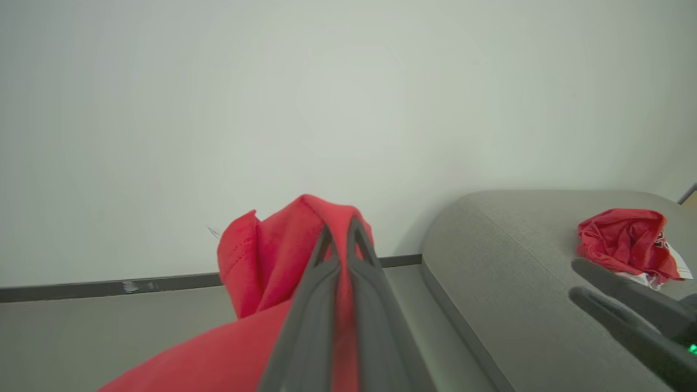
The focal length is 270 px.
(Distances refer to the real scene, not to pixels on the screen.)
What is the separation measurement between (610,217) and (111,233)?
93.3cm

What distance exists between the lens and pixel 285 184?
1.843 ft

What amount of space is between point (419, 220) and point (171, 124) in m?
0.629

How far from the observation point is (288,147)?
1.681ft

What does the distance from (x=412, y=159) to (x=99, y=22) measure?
0.580 m

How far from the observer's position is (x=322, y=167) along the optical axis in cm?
56.2

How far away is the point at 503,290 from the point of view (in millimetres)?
523

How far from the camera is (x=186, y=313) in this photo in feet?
1.954

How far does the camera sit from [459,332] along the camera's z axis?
0.692 meters

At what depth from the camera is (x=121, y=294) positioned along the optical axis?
1.952 ft

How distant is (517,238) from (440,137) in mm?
265

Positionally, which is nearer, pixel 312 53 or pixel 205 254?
pixel 312 53

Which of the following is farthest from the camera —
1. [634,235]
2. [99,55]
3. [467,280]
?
[467,280]

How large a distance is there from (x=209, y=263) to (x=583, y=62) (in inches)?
39.21

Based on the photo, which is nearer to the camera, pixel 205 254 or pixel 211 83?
pixel 211 83

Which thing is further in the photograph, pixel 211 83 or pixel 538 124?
pixel 538 124

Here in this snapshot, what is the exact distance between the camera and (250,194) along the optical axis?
550 millimetres

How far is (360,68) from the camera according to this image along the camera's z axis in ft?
1.504

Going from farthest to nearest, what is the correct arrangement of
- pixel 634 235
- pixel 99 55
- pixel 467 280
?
1. pixel 467 280
2. pixel 634 235
3. pixel 99 55

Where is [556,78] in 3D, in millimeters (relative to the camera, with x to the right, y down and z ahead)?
(480, -263, 587)

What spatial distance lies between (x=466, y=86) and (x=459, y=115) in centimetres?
6.3

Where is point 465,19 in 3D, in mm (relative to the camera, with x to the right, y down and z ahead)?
(205, -299, 447)

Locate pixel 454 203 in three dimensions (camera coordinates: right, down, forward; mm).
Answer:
(275, 31, 685)
